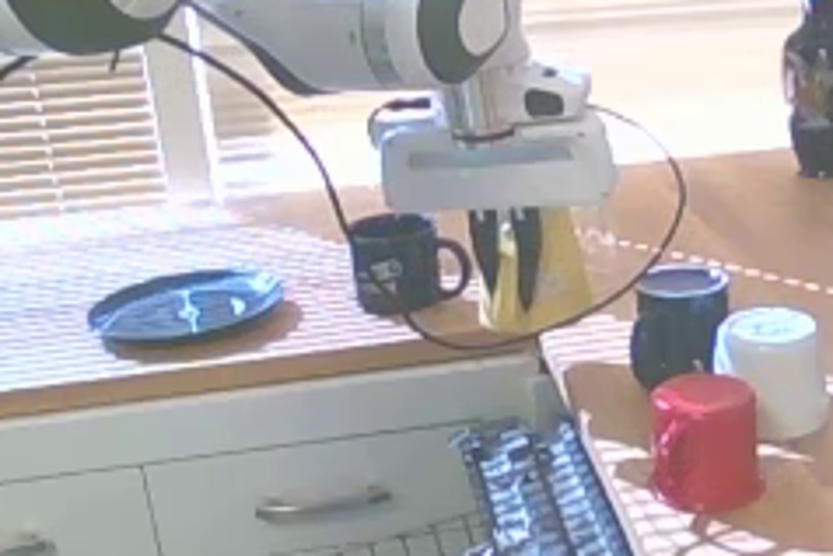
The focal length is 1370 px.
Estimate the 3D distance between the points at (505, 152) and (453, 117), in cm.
5.7
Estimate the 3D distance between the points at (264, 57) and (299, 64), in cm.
2.6
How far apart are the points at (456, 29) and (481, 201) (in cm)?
20.1
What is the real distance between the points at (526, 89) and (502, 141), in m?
0.054
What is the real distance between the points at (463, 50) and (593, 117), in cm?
15.8
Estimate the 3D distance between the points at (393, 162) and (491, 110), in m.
0.113
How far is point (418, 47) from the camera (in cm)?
96.7
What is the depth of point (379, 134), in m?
1.155
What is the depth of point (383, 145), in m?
1.144
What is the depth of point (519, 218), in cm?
115.7
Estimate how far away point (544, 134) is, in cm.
110.2
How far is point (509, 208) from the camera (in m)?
1.155
